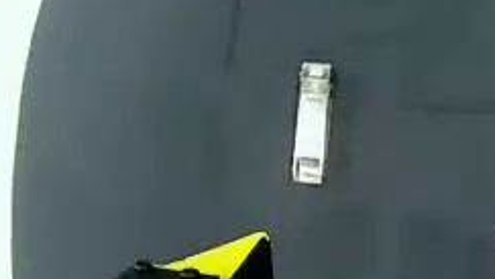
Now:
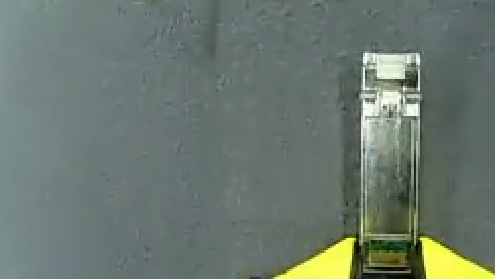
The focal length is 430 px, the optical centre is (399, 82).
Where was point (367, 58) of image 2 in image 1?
[303, 66]
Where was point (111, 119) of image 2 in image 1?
[173, 103]
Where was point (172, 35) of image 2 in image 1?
[209, 58]
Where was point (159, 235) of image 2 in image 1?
[195, 165]
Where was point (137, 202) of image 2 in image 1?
[184, 147]
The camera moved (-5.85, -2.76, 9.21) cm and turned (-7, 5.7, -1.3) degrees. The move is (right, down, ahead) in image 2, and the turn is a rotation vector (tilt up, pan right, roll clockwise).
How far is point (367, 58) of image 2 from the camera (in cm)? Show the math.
Match in image 1: (303, 66)
Lens distortion: small
Without the rotation = (303, 66) rotated by (7, -5.7, 1.3) degrees = (256, 9)
Shift in x = 256 − 367 = -111 px
Pixels from centre = 256 − 399 = -143 px
Depth = (focal length × move right − pixels from centre × move ahead) ÷ shift = (430 × (-5.85) − (-143) × 9.21) ÷ (-111) = (-2515.5 − (-1317.03)) ÷ (-111) = -1198.47 ÷ (-111) = 10.8 cm
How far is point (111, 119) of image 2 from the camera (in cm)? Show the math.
Match in image 1: (173, 103)
Lens distortion: too large to triangulate
Estimated depth ≈ 10.7 cm
